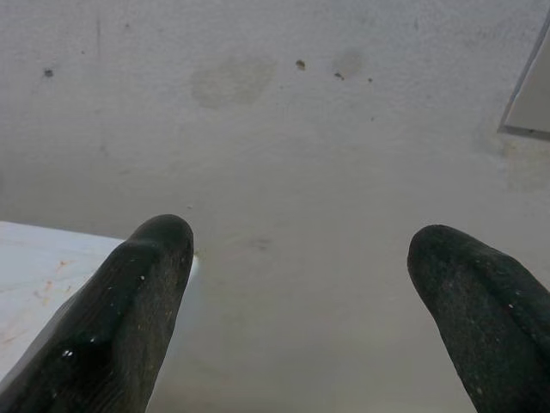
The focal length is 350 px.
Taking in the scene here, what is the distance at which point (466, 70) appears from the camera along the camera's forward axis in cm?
29.6

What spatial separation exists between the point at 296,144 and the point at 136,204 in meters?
0.201

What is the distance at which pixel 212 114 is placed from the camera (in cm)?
34.5

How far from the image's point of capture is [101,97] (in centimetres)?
35.4

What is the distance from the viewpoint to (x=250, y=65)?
1.053 ft

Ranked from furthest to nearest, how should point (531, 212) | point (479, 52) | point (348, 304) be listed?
point (348, 304) → point (531, 212) → point (479, 52)

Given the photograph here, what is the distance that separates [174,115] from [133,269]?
12.23 inches

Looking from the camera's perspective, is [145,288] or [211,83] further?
[211,83]

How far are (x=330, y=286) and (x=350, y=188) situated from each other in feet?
0.406

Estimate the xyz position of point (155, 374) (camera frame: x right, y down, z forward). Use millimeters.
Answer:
(-28, 38, 77)

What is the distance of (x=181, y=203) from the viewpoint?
0.392m

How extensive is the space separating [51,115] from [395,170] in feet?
1.208

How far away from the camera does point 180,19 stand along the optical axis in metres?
0.313

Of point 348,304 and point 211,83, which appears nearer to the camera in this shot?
point 211,83

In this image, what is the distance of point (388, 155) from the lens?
335 millimetres

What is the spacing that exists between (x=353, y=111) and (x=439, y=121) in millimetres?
78

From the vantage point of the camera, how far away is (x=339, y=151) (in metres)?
0.341

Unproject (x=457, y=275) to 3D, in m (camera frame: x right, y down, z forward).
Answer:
(0.041, 0.016, 0.080)

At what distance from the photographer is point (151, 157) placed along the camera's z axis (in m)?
0.374

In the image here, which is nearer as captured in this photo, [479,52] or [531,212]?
[479,52]

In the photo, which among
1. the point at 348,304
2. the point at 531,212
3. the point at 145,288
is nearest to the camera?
the point at 145,288

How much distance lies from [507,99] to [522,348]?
1.015 ft

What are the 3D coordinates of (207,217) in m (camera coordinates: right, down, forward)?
(-0.083, 0.012, 0.394)
